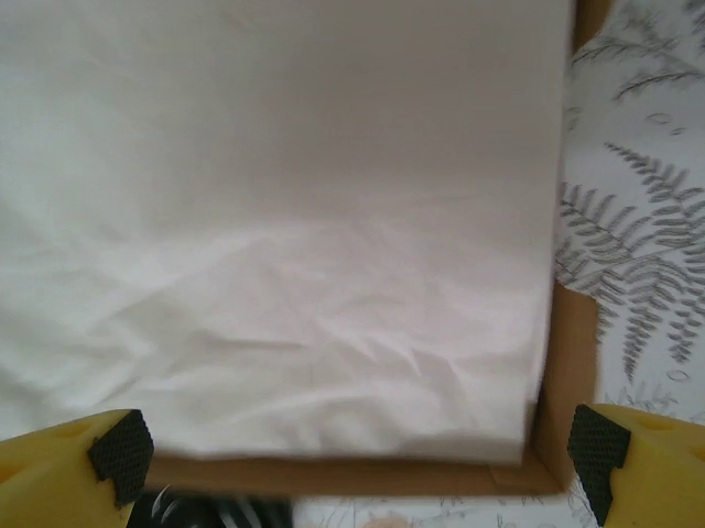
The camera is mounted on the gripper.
hand-frame displacement to the white napkins @ 277,220: 2.7 cm left, then 2.4 cm up, then 6.6 cm forward.
